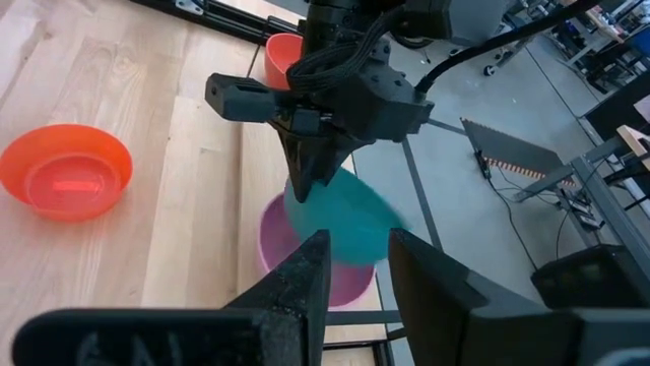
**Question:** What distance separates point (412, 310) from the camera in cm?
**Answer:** about 8.3 cm

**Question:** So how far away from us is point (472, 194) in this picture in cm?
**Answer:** about 231.7 cm

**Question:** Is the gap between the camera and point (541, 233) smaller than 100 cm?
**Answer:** no

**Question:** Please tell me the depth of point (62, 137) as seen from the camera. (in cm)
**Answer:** about 38.9 cm

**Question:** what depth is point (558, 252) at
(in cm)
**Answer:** about 240.5 cm

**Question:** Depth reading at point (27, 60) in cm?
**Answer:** about 45.0 cm

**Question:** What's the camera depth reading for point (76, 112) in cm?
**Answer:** about 44.3 cm

